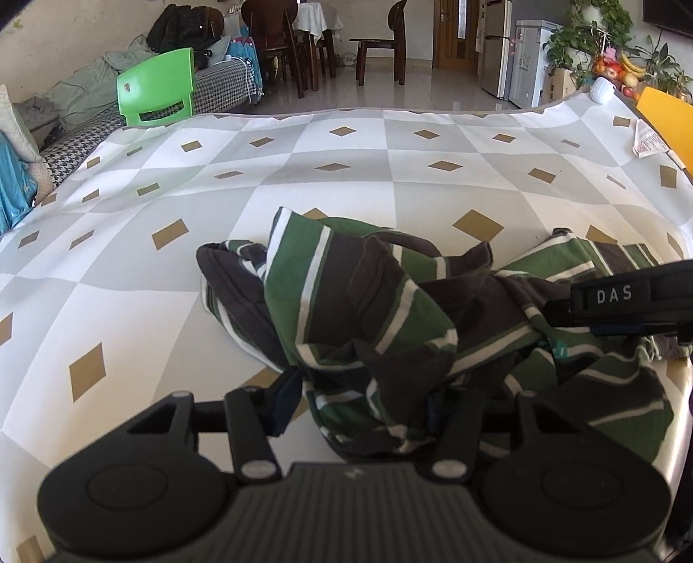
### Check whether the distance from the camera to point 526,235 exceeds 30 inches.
nope

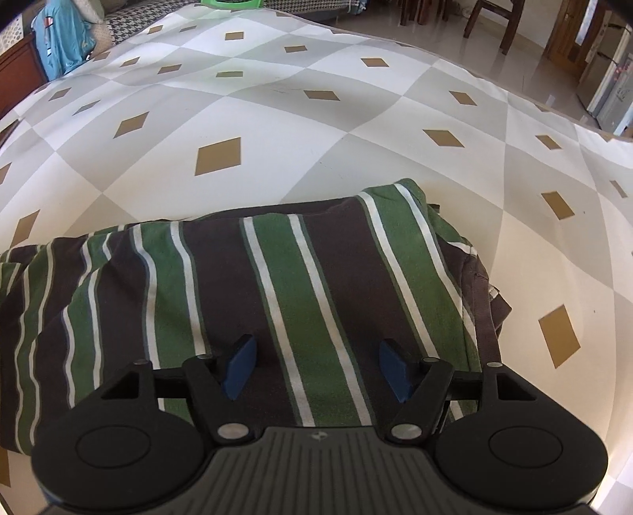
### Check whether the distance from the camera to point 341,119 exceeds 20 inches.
nope

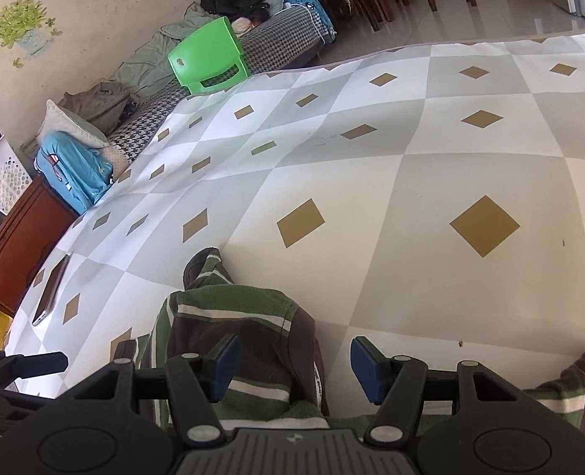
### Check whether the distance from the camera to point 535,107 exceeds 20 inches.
nope

